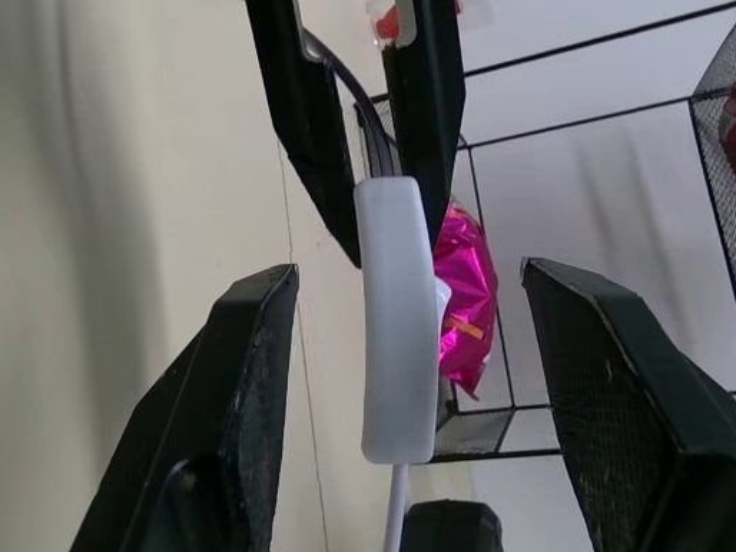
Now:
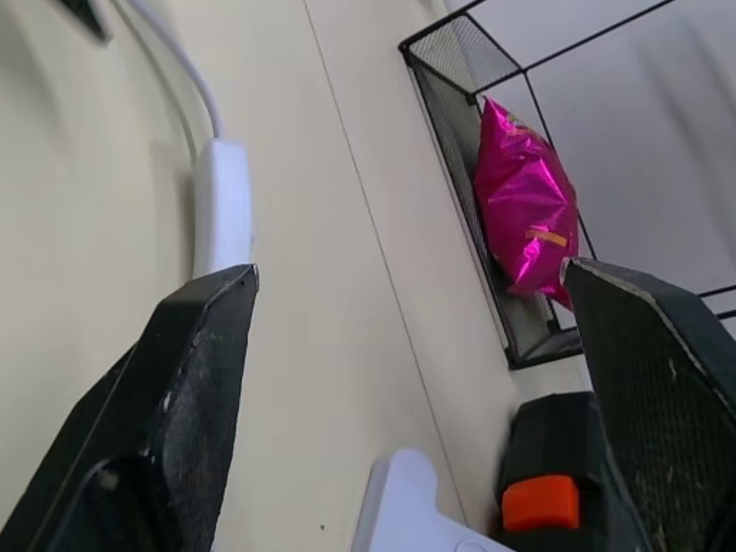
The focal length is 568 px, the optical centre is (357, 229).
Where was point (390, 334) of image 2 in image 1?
[294, 436]
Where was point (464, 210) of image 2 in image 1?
hidden
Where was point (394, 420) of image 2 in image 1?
[282, 541]
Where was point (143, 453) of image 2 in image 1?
on the gripper
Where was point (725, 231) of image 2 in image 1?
hidden
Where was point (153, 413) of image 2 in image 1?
on the gripper
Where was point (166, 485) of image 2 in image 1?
on the gripper
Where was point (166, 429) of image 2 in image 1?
on the gripper
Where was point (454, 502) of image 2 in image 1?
out of view
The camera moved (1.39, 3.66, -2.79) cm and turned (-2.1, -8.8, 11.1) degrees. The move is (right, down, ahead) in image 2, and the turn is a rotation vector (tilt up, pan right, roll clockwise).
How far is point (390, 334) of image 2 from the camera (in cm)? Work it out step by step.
In image 1: (294, 436)
Lens distortion: small
Without the rotation = (294, 436) rotated by (2.1, 8.8, -11.1) degrees = (420, 413)
Parallax in y = 413 − 334 = 79 px
Pixels from centre = 413 − 229 = 184 px
Depth = (focal length × move down − pixels from centre × move ahead) ÷ parallax = (568 × 3.66 − 184 × (-2.79)) ÷ 79 = (2078.88 − (-513.36)) ÷ 79 = 2592.24 ÷ 79 = 32.8 cm
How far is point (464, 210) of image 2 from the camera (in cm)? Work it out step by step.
In image 1: hidden, so can't triangulate
Depth ≈ 52.1 cm
